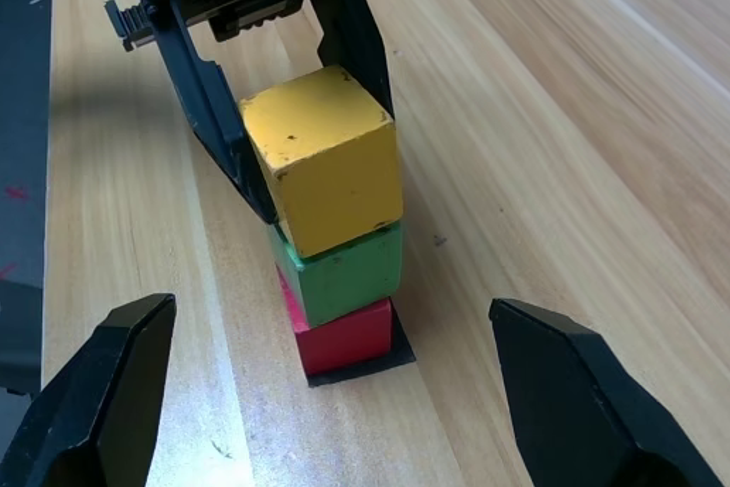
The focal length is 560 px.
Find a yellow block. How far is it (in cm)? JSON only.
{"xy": [320, 133], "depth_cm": 17.1}
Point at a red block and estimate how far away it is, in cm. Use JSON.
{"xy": [358, 337], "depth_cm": 23.4}
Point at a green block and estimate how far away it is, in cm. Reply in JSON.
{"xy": [333, 282], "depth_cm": 20.4}
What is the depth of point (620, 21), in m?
0.357
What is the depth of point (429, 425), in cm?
23.2
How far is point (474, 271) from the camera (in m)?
0.271
